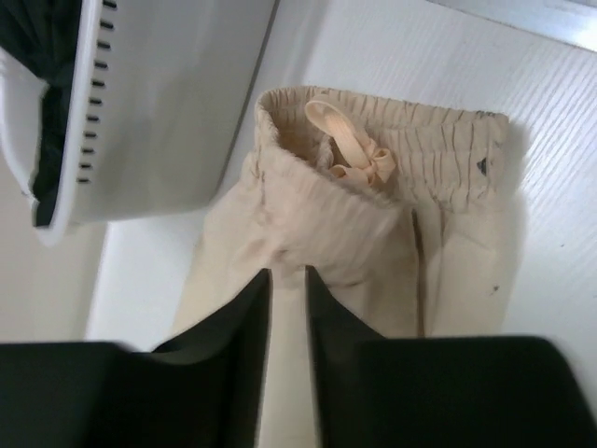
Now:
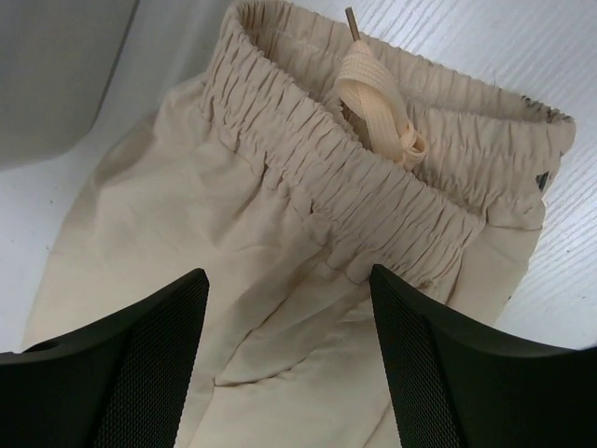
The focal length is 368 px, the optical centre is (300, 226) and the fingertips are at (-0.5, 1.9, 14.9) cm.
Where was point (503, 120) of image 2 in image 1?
[437, 125]
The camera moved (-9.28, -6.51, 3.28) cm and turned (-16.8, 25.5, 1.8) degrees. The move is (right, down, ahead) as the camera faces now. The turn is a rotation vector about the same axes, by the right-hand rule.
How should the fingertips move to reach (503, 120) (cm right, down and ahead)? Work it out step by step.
Same point in image 1: (437, 125)
Lens distortion: small
Corrected for the turn = (437, 125) rotated by (16.8, -25.5, -1.8) degrees = (267, 2)
Disparity in x = 267 - 503 = -236 px
Pixels from centre = 267 - 300 = -33 px
Depth = (focal length * move right - pixels from centre * move ahead) / disparity = (368 * (-9.28) - (-33) * 3.28) / (-236) = (-3415.04 - (-108.24)) / (-236) = -3306.8 / (-236) = 14.0 cm
Right of the camera = (x - centre x) * depth / focal length = (503 - 300) * 14.0 / 368 = 7.7 cm
Down from the camera = (y - centre y) * depth / focal length = (120 - 226) * 14.0 / 368 = -4.0 cm
Offset = (right, down, depth) - fingertips = (7.7, -4.0, 14.0) - (-0.5, 1.9, 14.9) = (8.2, -5.9, -0.9) cm
Would closing now pinch that exact spot? no
